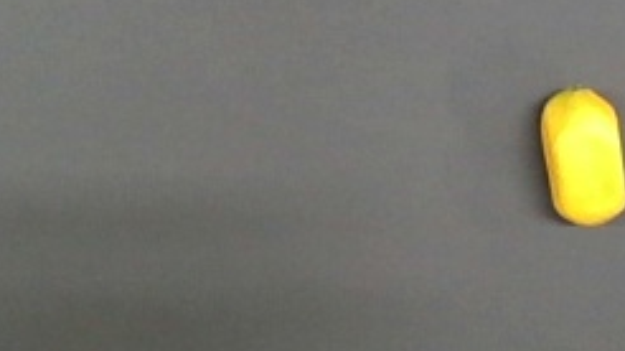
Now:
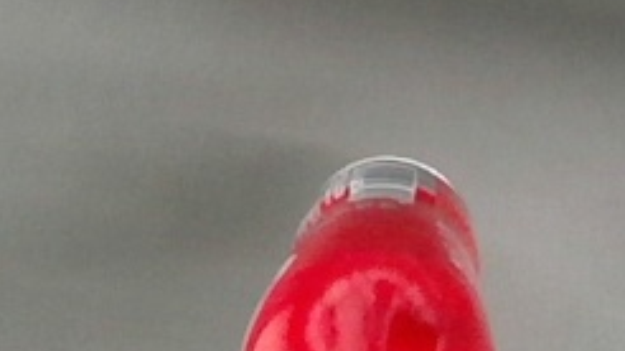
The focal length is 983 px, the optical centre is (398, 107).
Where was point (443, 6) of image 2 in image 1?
out of view
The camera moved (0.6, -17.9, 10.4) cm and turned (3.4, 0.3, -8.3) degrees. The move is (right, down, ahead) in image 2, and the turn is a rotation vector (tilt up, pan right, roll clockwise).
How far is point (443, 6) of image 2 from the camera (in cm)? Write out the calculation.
Same point in image 1: out of view, so can't triangulate
Estimated depth ≈ 45.7 cm
